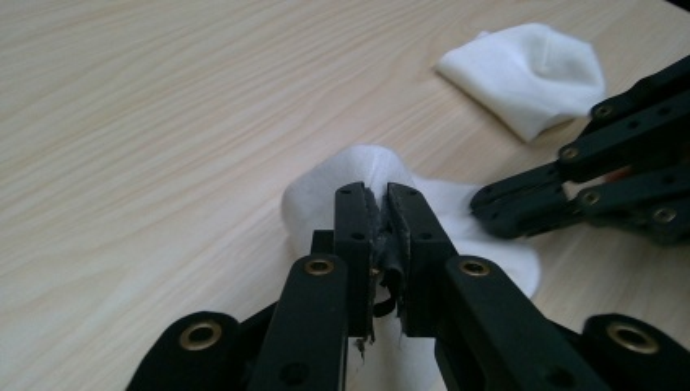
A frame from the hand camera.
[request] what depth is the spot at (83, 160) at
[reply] ~0.176 m
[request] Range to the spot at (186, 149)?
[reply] ~0.187 m
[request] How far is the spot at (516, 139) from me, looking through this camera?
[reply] ~0.220 m
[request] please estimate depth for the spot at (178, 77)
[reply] ~0.215 m
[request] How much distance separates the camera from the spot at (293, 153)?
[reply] ~0.194 m
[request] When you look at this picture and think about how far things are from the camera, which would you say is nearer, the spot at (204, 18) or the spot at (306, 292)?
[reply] the spot at (306, 292)
